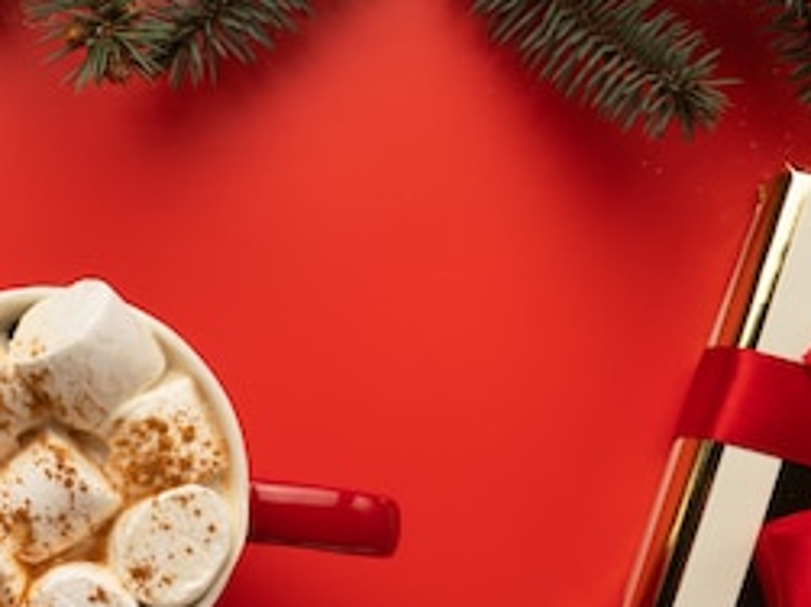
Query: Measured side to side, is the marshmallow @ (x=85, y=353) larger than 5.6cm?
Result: no
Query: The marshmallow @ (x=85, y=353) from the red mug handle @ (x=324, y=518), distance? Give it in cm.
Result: about 6.8cm
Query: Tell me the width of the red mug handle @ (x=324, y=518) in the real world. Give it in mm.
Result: about 13mm
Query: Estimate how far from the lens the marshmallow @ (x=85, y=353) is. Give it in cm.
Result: about 53.5cm
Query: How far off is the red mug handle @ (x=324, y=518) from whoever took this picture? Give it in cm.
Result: about 55.4cm
